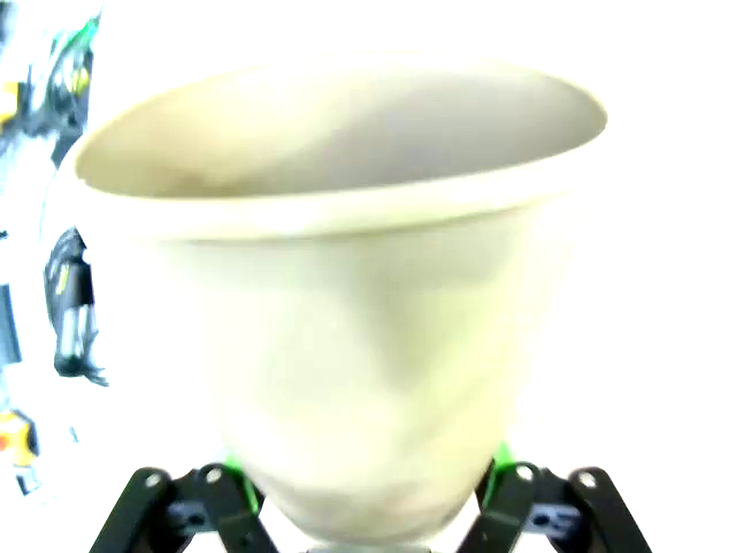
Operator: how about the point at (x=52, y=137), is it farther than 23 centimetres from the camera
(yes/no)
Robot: Yes
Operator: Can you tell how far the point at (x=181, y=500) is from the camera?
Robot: 8.5 centimetres
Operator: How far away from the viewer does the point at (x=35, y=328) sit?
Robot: 54.5 centimetres
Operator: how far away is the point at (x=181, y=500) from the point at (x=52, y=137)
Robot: 68.9 centimetres
